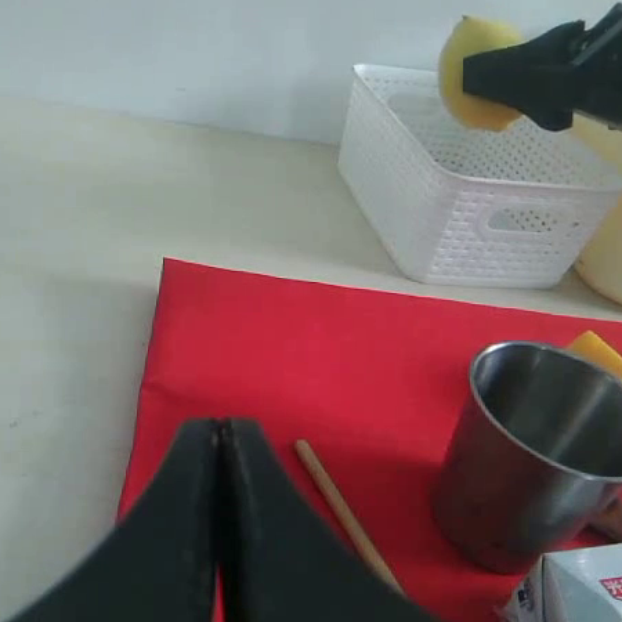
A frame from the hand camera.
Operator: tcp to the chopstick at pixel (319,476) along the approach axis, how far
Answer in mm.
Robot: I'd say 173mm.
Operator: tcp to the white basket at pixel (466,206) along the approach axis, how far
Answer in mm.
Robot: I'd say 336mm.
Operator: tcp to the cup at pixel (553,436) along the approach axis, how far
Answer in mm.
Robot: I'd say 174mm.
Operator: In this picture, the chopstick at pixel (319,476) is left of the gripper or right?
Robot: Right!
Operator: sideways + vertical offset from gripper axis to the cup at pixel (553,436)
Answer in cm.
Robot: The gripper should go 15.5cm right and 10.5cm down.
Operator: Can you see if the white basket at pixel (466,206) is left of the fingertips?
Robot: No.
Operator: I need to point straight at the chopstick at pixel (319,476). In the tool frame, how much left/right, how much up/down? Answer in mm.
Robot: It's 47mm right and 127mm down.
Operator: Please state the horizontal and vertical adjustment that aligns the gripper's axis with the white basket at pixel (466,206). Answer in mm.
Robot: You'd move 161mm right and 36mm down.
